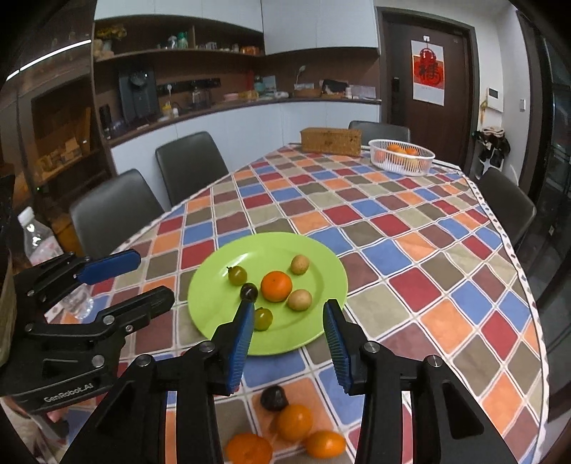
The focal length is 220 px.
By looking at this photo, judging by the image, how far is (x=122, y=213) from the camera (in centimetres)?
67.5

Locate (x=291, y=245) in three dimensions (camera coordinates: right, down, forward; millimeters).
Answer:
(3, -1, 358)

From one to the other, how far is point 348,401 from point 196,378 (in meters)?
0.184

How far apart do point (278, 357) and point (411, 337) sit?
0.533 feet

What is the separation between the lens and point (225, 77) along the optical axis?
1.522 metres

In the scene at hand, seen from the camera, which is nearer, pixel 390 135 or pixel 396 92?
pixel 390 135

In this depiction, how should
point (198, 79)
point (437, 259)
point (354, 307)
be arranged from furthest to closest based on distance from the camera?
point (198, 79), point (437, 259), point (354, 307)

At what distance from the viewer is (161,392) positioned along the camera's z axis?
6.1cm

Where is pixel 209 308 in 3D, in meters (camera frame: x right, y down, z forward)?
(-0.104, 0.083, 0.268)

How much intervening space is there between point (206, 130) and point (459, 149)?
2.301m

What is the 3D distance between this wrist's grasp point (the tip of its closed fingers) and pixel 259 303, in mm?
163

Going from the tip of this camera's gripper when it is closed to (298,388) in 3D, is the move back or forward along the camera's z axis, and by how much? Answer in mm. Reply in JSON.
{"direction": "forward", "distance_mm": 64}

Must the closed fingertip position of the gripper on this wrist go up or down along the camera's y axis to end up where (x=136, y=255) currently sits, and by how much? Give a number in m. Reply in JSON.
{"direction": "up", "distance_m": 0.028}

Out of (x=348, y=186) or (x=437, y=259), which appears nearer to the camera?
(x=437, y=259)

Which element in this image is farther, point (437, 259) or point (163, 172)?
point (163, 172)

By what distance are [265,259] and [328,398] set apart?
8.98 inches

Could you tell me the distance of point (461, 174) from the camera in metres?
0.694

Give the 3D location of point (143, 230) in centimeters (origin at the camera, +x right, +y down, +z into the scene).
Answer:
(-37.3, -4.1, 47.5)

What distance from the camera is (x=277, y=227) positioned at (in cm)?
43.1

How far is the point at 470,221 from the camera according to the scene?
0.412 meters

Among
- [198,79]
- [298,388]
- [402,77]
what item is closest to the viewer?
[298,388]

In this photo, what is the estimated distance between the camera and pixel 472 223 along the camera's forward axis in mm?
406

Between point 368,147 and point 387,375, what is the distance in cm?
111.0

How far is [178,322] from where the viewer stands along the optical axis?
265 mm

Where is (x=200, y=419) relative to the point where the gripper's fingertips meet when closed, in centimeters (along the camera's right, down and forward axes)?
(-2.7, 1.5, -8.3)

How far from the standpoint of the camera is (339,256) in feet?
1.152

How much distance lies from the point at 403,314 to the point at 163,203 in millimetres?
1119
